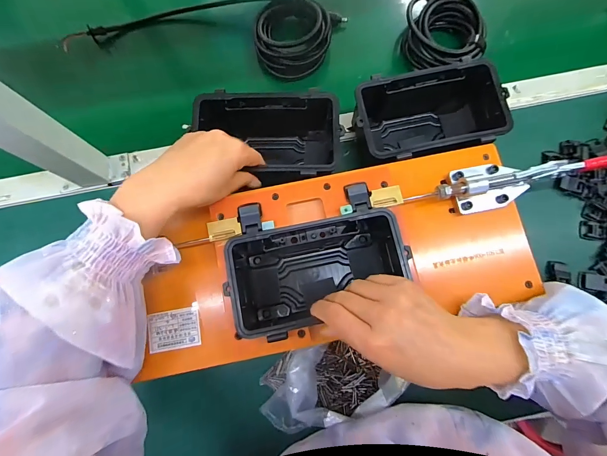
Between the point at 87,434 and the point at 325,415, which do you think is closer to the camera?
the point at 87,434

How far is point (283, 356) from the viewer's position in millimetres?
390

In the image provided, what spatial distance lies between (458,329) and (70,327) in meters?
0.300

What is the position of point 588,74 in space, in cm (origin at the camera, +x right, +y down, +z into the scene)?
(42.7, -23.0, 46.5)

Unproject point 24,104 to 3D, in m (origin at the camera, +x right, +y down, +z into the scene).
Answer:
(-0.287, -0.127, 0.319)

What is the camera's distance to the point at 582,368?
0.254 metres

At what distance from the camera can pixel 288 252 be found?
38.0 centimetres

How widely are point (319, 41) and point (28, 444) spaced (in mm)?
522

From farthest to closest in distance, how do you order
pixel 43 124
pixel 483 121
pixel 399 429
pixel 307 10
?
pixel 307 10 → pixel 483 121 → pixel 43 124 → pixel 399 429

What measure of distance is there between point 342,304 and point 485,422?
168 millimetres

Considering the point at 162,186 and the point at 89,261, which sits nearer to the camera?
the point at 89,261

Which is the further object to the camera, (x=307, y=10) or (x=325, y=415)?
(x=307, y=10)

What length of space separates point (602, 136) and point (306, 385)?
53.6cm

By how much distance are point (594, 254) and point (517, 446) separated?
30.5cm

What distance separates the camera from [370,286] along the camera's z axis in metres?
0.278

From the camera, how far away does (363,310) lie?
0.259 m

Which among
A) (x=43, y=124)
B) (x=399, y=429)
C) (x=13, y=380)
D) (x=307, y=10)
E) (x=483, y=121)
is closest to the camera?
(x=13, y=380)

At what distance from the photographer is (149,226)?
254mm

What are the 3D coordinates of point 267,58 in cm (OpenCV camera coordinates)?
(-5.5, -25.6, 46.8)

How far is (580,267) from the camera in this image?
41.3 centimetres

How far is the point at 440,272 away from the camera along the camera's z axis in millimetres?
334

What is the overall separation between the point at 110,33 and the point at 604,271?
31.63 inches

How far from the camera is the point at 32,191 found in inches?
18.00
